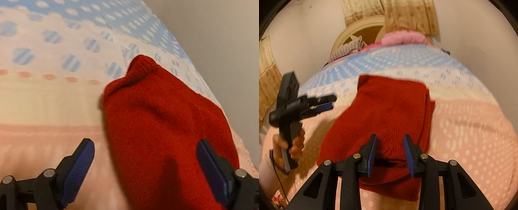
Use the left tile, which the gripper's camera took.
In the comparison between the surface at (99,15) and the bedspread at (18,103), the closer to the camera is the bedspread at (18,103).
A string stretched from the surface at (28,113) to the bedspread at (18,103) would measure 1.6 centimeters.
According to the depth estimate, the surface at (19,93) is 14.5 centimeters from the camera.
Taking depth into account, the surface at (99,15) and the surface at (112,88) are 27.2 centimeters apart.
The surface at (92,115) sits 18.3 centimeters from the camera.
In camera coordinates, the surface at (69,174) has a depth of 7.5 centimeters.
